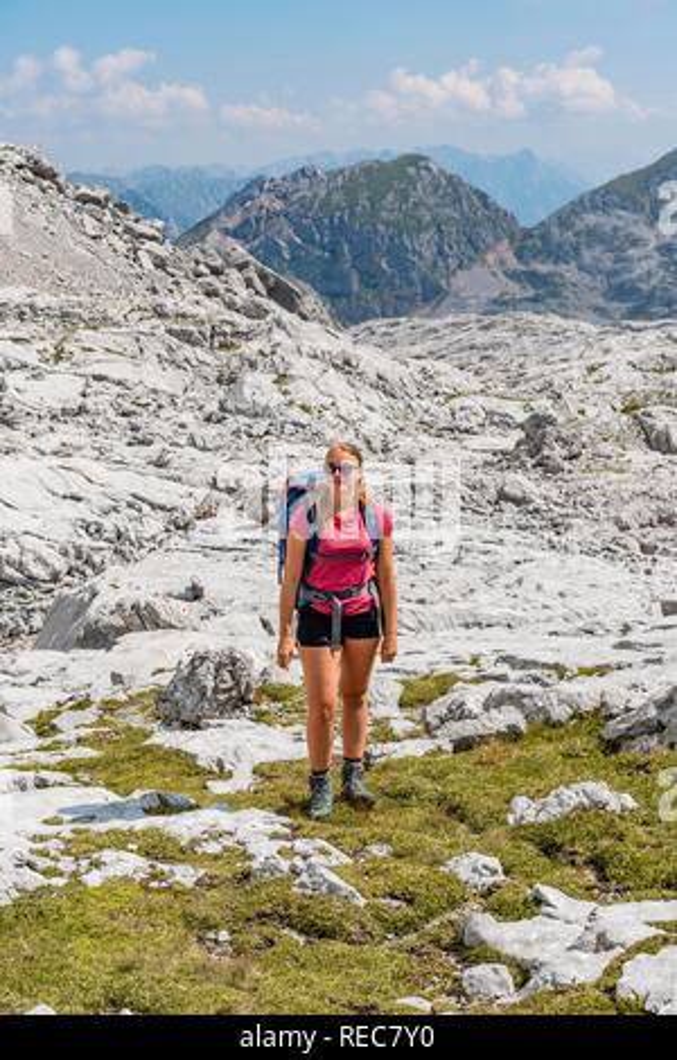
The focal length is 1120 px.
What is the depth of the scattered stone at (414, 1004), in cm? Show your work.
Edge pixels: (394, 1004), (433, 1007)
Actual size: about 34.6 cm
Apparent size = sqrt((433 - 394)^2 + (1007 - 1004)^2) = 39 px
Distance = focal length * actual size / apparent size = 1120 * 34.6 / 39 = 993.6 cm
